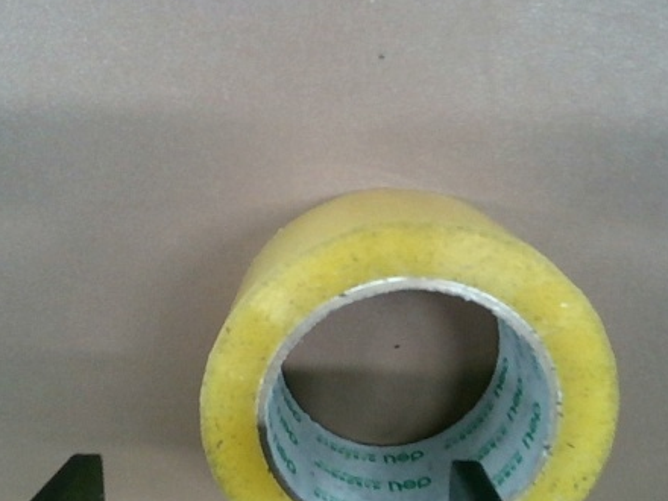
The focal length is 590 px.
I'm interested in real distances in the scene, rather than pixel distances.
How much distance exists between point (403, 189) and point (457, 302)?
0.042 metres

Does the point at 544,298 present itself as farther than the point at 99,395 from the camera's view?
No

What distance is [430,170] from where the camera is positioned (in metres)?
0.185

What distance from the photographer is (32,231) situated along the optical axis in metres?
0.188

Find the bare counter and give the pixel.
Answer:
[53, 82]

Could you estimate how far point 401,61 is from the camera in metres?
0.177

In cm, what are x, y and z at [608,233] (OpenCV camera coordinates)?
(8.8, -0.5, 19.1)

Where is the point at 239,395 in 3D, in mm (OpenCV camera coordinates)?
(-25, 38, 152)

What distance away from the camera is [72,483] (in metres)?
0.130

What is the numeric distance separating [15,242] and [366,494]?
0.139 metres

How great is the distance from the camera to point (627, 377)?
204 millimetres

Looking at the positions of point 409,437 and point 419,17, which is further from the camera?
point 409,437

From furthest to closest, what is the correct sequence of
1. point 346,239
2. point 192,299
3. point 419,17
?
point 192,299, point 419,17, point 346,239

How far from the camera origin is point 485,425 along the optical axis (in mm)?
192

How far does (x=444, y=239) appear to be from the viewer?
0.460 feet

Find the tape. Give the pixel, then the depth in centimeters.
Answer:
(409, 387), 20.4 centimeters

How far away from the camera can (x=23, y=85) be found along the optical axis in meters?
0.176

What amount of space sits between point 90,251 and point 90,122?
4.1 cm

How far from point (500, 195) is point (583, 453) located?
0.079 metres
